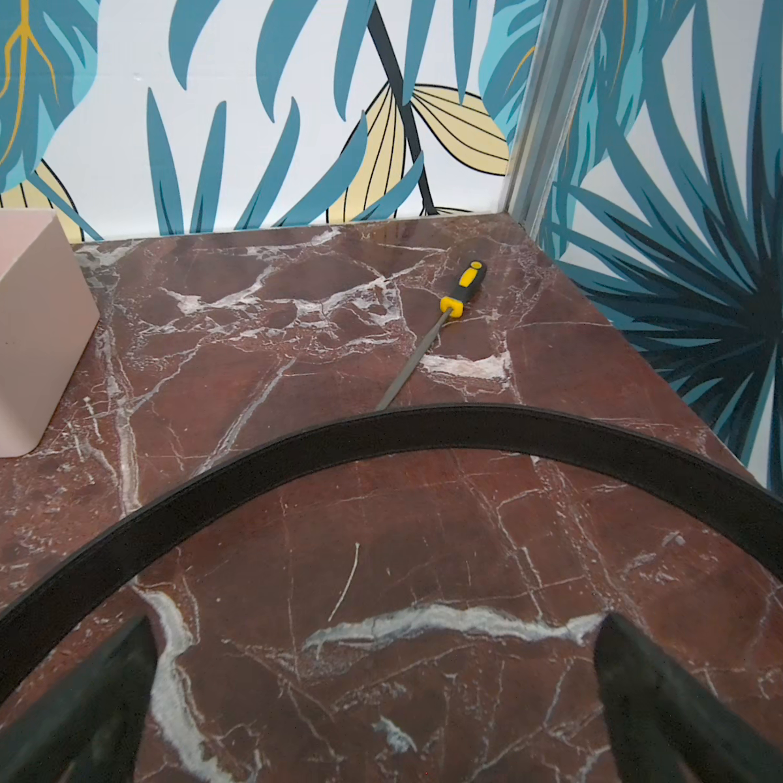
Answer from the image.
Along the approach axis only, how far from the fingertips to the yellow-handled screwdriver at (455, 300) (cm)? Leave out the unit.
25.3
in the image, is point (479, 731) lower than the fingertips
yes
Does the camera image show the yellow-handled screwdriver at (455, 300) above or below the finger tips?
above
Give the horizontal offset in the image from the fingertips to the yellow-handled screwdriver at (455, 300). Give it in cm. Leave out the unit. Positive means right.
5.8
